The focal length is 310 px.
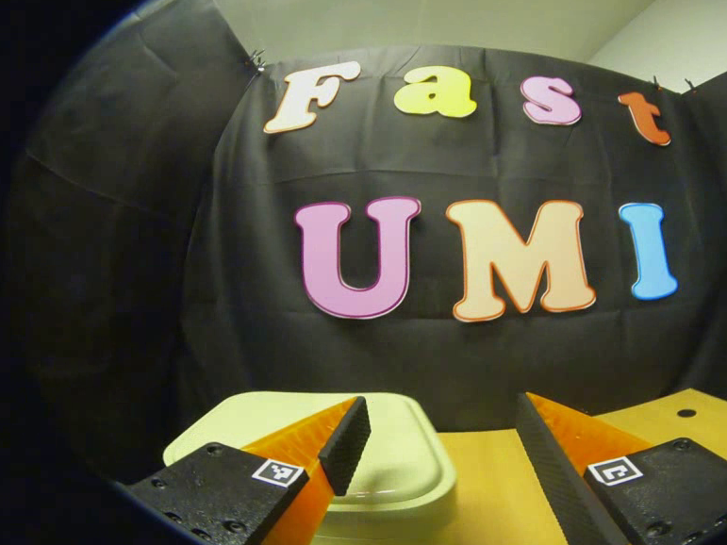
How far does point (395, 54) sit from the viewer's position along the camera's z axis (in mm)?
729

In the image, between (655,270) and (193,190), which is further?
(193,190)

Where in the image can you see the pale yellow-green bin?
[397, 472]

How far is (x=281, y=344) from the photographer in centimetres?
74.4

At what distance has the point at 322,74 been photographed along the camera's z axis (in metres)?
0.76

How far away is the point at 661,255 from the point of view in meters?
0.47

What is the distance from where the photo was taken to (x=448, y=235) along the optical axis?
626 millimetres

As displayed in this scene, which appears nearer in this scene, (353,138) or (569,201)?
(569,201)

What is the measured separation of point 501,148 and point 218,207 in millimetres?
781

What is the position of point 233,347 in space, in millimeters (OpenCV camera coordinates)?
(-377, 231, 770)

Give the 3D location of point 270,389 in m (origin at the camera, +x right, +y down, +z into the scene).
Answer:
(-0.281, 0.364, 0.764)

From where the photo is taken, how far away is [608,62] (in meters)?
0.99

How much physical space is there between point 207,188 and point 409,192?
583mm

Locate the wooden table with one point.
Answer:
(494,505)

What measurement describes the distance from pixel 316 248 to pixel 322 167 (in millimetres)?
229

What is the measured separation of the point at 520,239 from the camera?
58.9 centimetres

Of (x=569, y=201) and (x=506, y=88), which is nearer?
(x=569, y=201)

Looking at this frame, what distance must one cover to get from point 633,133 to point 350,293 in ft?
3.13

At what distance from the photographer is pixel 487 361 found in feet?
1.96
